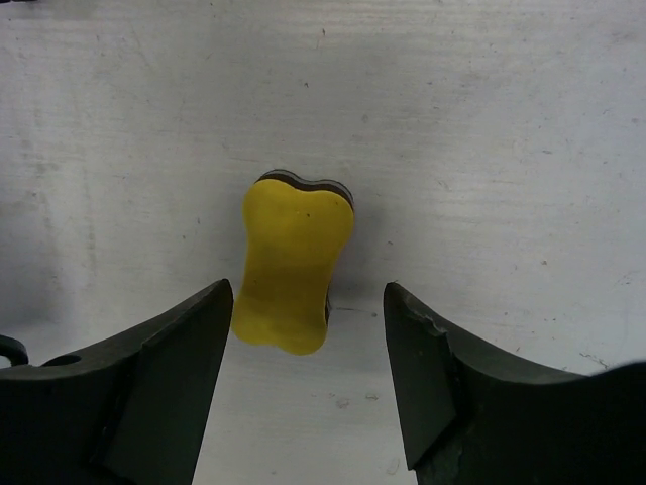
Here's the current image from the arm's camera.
Tell me: the spot at <317, 157> or the spot at <49, 298>, which is nearer the camera? Reply in plain English. It's the spot at <317, 157>.
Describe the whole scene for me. The camera looks down at a pale grey surface with scuffs and small dark specks. A yellow object with rounded ends and a narrower middle lies near the centre, with a dark layer showing beneath it. Two black gripper fingers reach in from the lower left and lower right.
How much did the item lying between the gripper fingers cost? I can't tell its price from the photo.
Tell me the distance from the viewpoint to the sponge at <293, 263>. Reply in plain English. Around 147 mm.
Is it the spot at <216, 186> or the spot at <346, 56> that's farther from the camera? Reply in plain English. That's the spot at <216, 186>.
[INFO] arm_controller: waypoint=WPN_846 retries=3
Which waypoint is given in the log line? WPN_846
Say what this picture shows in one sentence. A yellow, peanut-shaped sponge-like object with a dark underside lies on a scuffed pale surface between two dark gripper fingers.
